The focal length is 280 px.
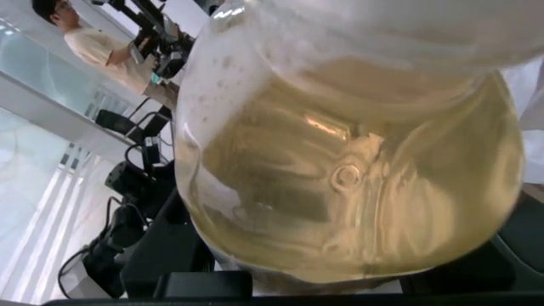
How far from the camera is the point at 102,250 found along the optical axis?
519 mm

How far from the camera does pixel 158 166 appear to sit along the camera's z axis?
0.54 m

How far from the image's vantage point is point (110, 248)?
517 mm

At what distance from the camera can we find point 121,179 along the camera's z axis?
49.9cm

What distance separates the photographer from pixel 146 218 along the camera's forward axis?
52.0 centimetres

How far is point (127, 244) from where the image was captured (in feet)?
1.68
